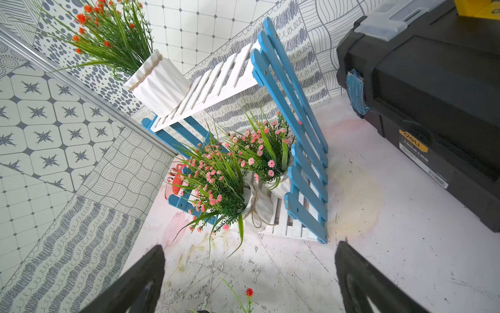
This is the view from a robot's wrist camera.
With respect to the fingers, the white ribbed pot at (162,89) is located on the left.
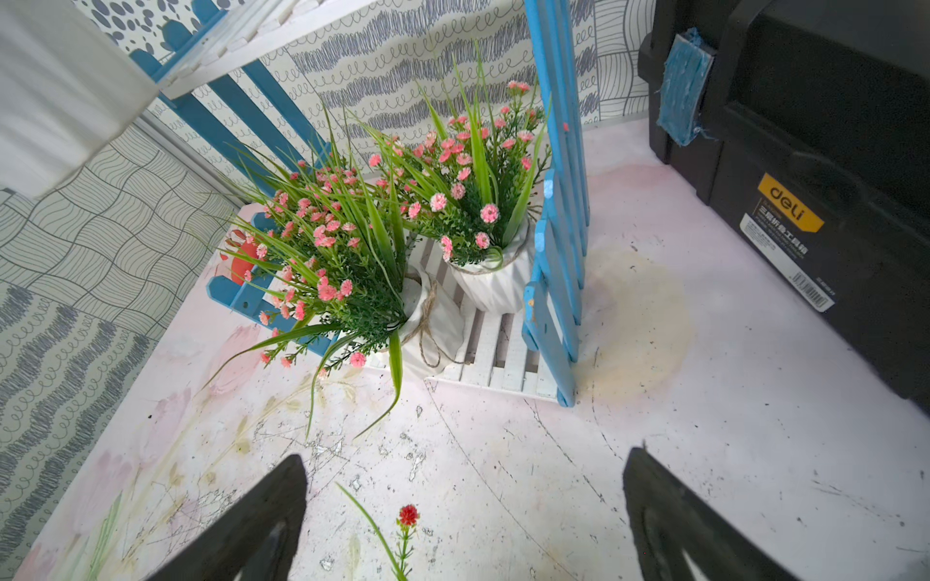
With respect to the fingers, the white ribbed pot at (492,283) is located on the right.
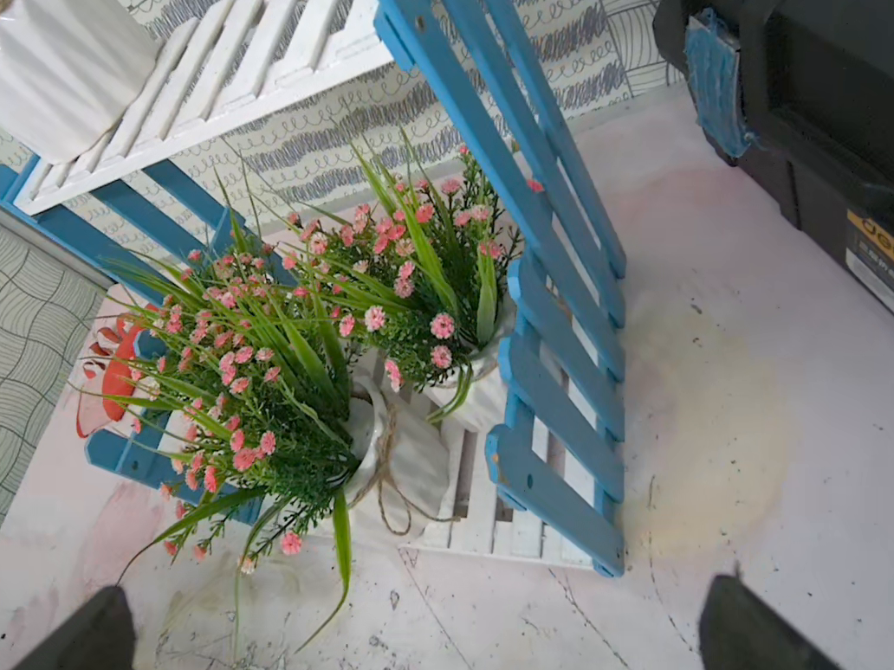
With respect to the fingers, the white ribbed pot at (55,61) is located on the left.
